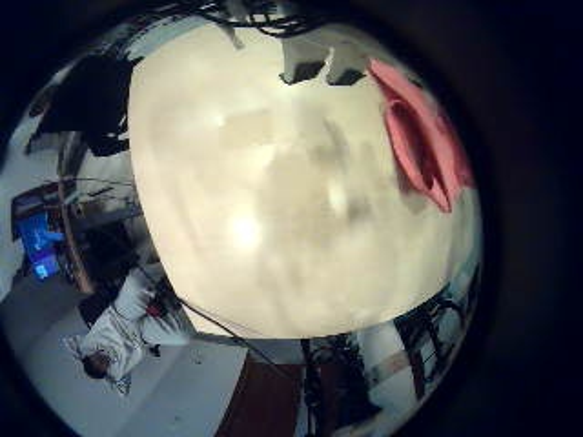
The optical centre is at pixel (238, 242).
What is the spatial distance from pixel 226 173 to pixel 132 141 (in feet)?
0.743

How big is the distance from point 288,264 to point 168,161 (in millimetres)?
234

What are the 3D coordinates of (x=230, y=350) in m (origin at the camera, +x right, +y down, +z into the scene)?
(-0.090, 1.289, 1.348)

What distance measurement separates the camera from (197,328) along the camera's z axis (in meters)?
0.296

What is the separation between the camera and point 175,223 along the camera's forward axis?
0.208m

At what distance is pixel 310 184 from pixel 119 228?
2104mm

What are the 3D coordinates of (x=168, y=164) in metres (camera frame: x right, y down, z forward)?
(-0.107, -0.119, 0.177)

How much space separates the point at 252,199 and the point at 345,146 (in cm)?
13.1

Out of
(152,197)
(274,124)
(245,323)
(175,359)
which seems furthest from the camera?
(175,359)

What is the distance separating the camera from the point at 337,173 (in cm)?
12.2

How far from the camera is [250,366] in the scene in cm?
106.7

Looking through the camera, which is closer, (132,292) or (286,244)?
(286,244)

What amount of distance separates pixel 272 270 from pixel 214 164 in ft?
0.533

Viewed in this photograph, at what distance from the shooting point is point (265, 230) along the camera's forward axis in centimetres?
16.9

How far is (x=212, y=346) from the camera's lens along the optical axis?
1.429 meters

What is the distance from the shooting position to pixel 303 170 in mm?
133

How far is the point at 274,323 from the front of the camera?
21.9 centimetres

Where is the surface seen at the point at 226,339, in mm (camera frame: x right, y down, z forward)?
(-144, 1253, 1514)

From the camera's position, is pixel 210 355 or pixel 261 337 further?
pixel 210 355

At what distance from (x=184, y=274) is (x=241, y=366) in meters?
1.535

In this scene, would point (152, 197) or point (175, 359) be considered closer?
point (152, 197)

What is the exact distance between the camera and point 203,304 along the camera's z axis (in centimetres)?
25.5

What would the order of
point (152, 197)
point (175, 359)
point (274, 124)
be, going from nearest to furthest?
point (274, 124)
point (152, 197)
point (175, 359)
